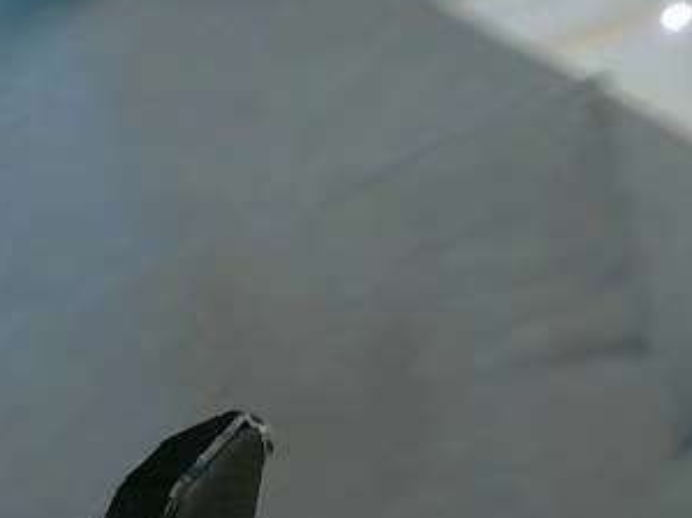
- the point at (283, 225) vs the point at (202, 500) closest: The point at (202, 500)
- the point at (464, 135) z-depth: 40 centimetres
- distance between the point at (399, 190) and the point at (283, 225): 5 centimetres
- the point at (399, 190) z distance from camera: 39 centimetres
